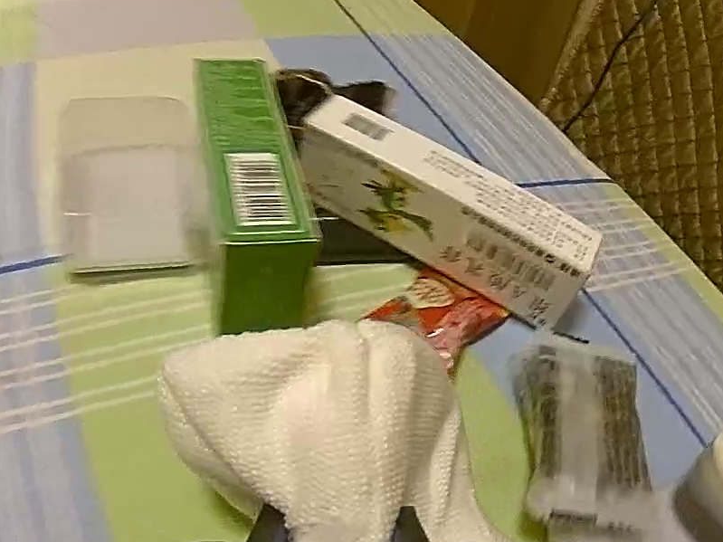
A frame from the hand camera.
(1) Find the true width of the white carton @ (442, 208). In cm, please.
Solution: 4.6 centimetres
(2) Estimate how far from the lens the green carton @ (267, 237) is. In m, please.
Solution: 0.202 metres
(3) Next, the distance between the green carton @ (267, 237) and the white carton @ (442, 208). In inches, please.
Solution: 3.4 inches
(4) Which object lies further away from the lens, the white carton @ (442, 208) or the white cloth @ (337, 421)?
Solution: the white carton
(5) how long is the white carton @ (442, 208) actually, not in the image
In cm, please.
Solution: 12.4 centimetres
